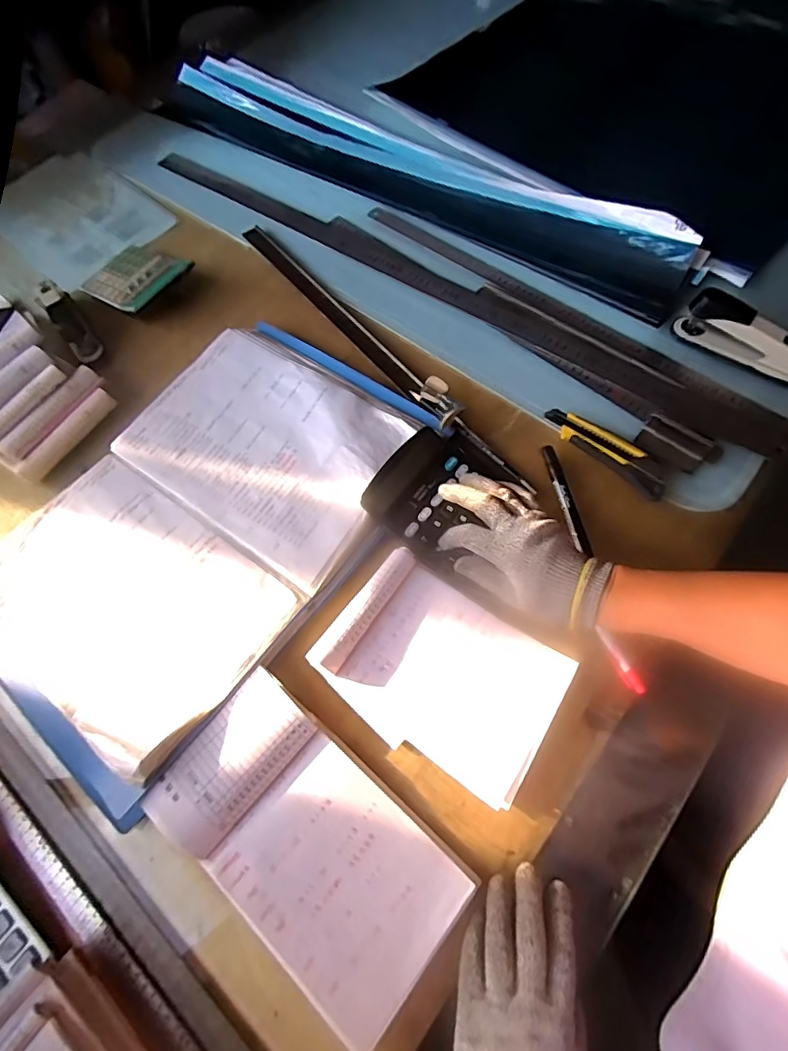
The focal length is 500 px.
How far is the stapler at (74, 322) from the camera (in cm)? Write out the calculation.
Opposite edges: (41, 281), (96, 363)
True size ~ 13.1 cm
Size in pixels = sqrt((96 - 41)**2 + (363 - 281)**2) = 99 px
Distance = focal length * true size / size in pixels = 500 * 13.1 / 99 = 66.2 cm
